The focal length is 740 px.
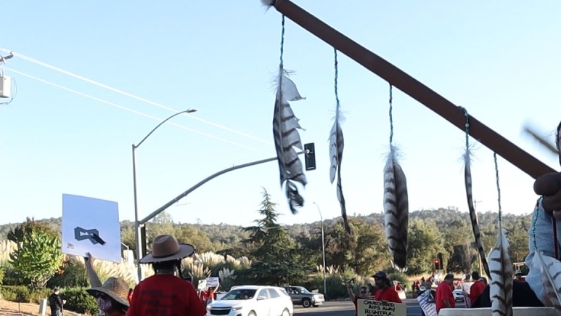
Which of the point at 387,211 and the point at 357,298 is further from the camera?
the point at 357,298

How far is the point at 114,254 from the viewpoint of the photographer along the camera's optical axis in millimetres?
11038

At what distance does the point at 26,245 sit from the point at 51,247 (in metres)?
1.07

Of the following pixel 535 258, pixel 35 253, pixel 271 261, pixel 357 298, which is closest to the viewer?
pixel 535 258

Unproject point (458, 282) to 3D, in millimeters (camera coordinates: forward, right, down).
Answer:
(34183, 8318, 5801)

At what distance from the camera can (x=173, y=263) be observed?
20.2 ft

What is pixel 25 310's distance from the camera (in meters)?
31.0

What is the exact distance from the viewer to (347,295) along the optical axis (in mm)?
54497

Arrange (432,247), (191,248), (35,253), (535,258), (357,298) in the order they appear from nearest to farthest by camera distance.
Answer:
(535,258) → (191,248) → (357,298) → (432,247) → (35,253)

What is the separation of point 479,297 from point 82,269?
36.7 meters

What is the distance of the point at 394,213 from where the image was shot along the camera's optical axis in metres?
2.03

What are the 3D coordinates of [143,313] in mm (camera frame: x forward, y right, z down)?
(5818, -1060, 1206)

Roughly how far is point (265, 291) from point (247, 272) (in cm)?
2877

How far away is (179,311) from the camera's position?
5776mm

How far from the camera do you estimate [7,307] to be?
3127cm

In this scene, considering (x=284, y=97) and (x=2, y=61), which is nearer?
(x=284, y=97)

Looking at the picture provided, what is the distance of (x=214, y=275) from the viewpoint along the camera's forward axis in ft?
179

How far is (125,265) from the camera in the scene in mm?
41624

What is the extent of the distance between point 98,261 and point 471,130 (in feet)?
119

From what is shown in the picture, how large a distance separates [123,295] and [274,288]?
73.8 ft

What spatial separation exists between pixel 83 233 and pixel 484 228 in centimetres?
771

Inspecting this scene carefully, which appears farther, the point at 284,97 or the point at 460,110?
the point at 284,97

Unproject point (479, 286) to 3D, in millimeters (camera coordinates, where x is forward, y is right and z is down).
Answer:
(13019, 3550, 2291)
